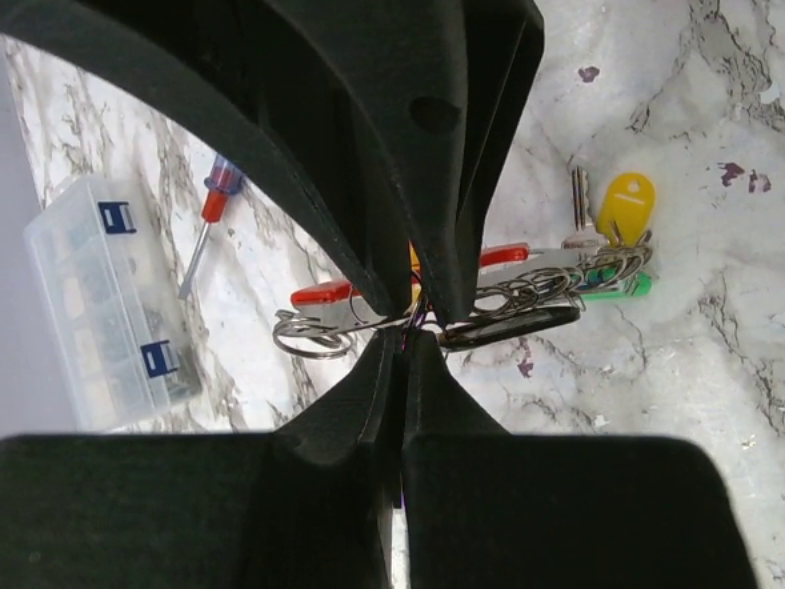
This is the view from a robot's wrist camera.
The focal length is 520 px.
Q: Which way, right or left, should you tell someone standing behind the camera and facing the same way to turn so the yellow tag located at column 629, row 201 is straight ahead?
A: Right
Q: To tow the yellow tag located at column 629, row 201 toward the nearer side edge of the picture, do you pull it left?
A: No
